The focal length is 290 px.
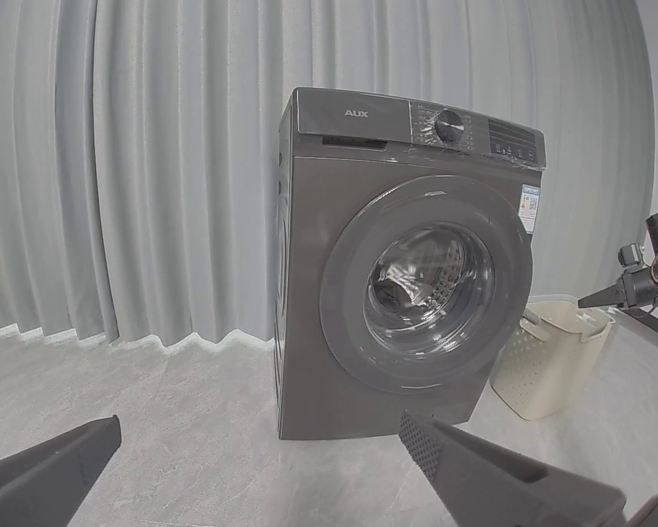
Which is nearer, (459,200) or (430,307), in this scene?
(459,200)

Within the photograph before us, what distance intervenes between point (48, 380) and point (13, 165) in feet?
2.84

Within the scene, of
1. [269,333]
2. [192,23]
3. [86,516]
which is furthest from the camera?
[269,333]

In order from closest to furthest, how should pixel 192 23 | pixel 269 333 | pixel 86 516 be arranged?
pixel 86 516, pixel 192 23, pixel 269 333

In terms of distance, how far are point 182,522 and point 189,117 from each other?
1.16 metres

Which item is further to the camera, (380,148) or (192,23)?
(192,23)

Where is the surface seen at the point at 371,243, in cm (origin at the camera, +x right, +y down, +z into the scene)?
(8.2, -3.8, 57.1)

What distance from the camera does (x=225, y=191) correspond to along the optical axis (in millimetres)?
985

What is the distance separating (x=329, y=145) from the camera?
50.7 cm

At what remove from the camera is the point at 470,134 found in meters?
0.56

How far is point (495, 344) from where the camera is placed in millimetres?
752

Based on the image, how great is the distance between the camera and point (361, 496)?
594 mm

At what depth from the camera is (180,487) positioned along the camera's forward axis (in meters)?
0.52

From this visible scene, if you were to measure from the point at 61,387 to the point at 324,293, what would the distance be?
3.217ft

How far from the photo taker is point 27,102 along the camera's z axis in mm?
624

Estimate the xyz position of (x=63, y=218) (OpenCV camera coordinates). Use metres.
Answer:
(-0.959, -0.182, 0.781)

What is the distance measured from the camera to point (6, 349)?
2.416 feet

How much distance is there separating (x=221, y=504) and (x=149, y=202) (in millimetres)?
947

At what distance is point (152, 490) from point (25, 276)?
42.39 inches

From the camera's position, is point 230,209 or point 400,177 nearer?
point 400,177

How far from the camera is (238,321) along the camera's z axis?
1.16 m

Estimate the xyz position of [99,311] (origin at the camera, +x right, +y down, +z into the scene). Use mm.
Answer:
(-943, 203, 961)

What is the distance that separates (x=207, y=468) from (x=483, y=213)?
883 mm
